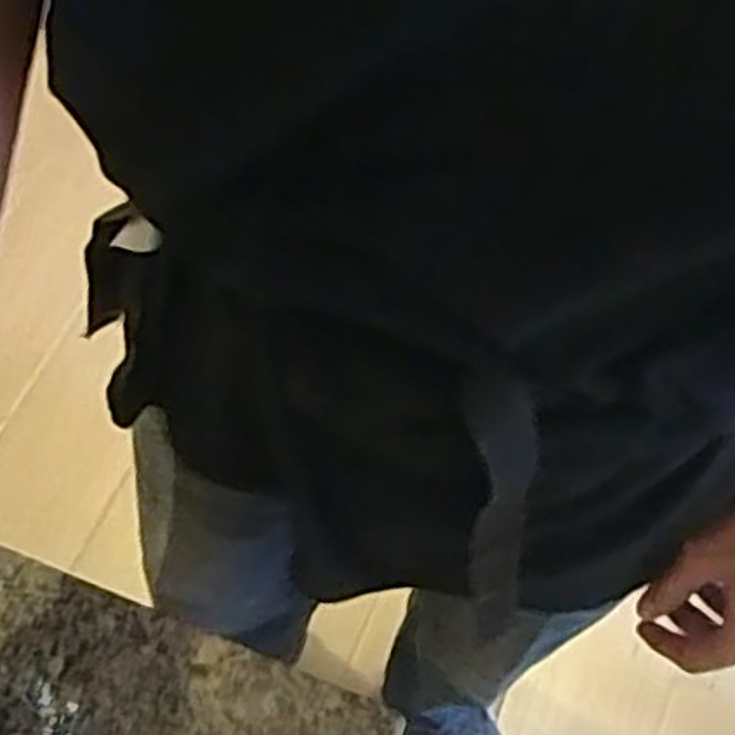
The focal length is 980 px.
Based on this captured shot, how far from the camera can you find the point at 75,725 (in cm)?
36.9

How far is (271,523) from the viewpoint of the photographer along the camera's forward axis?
59.1cm

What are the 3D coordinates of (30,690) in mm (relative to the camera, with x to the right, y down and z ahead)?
(-130, 127, 376)

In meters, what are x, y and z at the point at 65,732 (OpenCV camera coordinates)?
(-0.115, 0.140, 0.367)

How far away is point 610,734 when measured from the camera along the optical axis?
117.1 cm

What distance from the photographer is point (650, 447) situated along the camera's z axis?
377 millimetres

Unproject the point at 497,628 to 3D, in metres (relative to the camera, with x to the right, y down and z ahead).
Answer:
(0.074, 0.148, 0.535)

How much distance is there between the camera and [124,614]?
0.39 m

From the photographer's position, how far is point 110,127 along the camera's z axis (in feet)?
1.20

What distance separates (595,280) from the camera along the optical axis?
299 mm

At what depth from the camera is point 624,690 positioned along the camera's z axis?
3.915ft

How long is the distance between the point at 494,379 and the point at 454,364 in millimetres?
15

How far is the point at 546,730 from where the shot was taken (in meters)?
1.17
